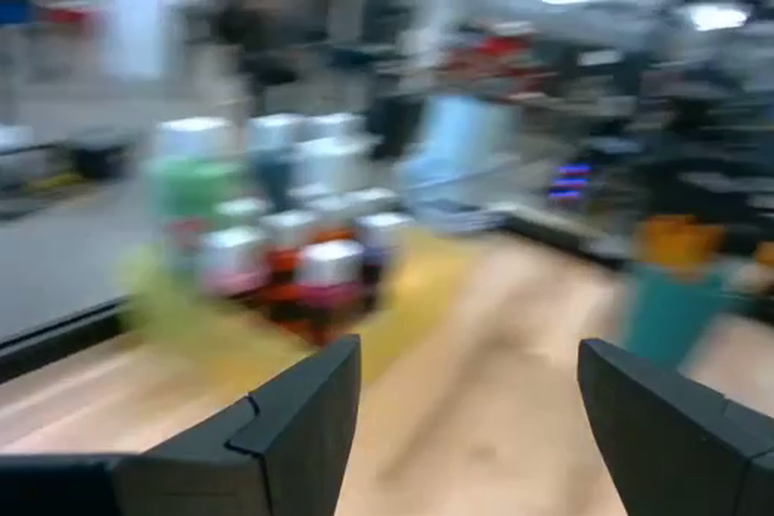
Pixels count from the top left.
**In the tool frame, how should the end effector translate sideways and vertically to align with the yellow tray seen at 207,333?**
left by 159 millimeters; down by 93 millimeters

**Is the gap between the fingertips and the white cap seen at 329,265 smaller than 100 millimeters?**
no

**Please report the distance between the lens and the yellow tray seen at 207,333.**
about 322 millimeters

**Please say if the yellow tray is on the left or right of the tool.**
left

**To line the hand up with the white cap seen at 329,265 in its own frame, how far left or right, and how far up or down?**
left by 81 millimeters; down by 56 millimeters

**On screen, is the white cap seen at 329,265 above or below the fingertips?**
above

